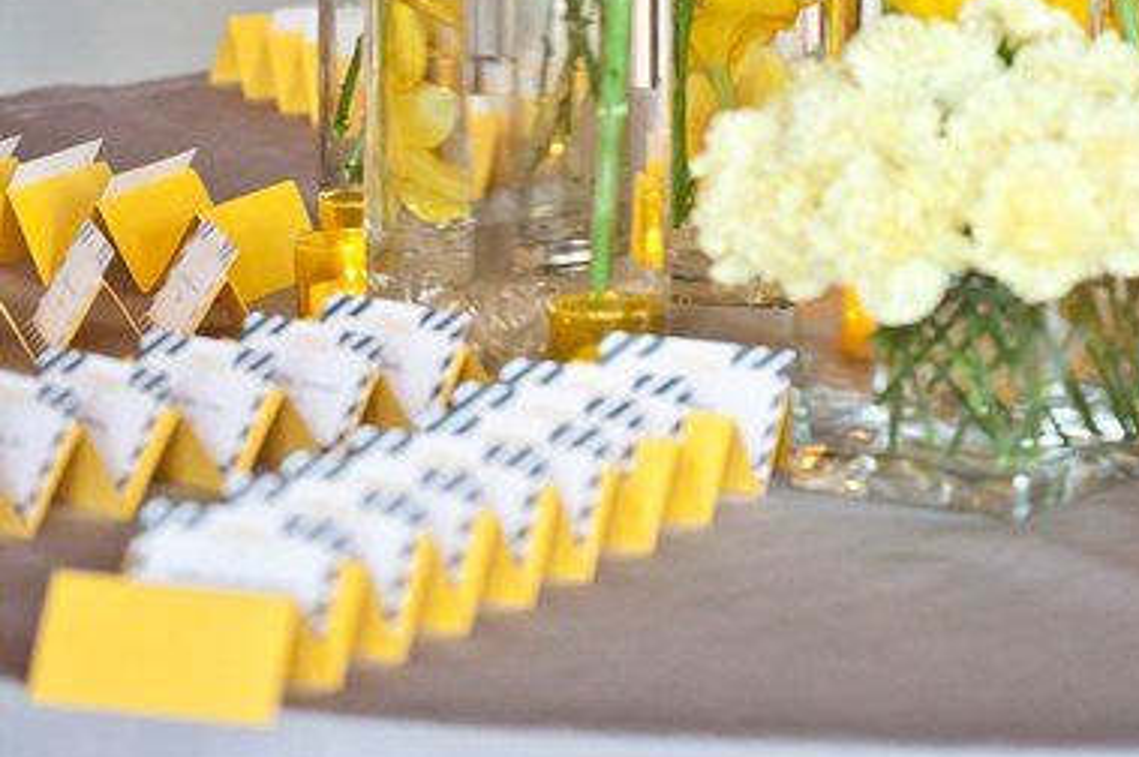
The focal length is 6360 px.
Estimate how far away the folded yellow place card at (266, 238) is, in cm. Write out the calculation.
Edges: (250, 191), (280, 298)
True span ≈ 4.3 cm
Span in the image = √((280 - 250)² + (298 - 191)²) = 111 px
Depth = focal length · true span / span in the image = 6360 · 4.3 / 111 = 246.4 cm
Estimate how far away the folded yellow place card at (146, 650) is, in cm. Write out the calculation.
Edges: (35, 634), (290, 667)
True span ≈ 8.1 cm
Span in the image = √((290 - 35)² + (667 - 634)²) = 257 px
Depth = focal length · true span / span in the image = 6360 · 8.1 / 257 = 200.5 cm
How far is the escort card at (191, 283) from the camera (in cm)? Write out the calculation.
Edges: (215, 221), (149, 333)
True span ≈ 4.9 cm
Span in the image = √((215 - 149)² + (333 - 221)²) = 130 px
Depth = focal length · true span / span in the image = 6360 · 4.9 / 130 = 239.7 cm
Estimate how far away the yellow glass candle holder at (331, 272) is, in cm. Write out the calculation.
Edges: (316, 230), (316, 317)
True span ≈ 3.3 cm
Span in the image = 317 - 230 = 87 px
Depth = focal length · true span / span in the image = 6360 · 3.3 / 87 = 241.2 cm
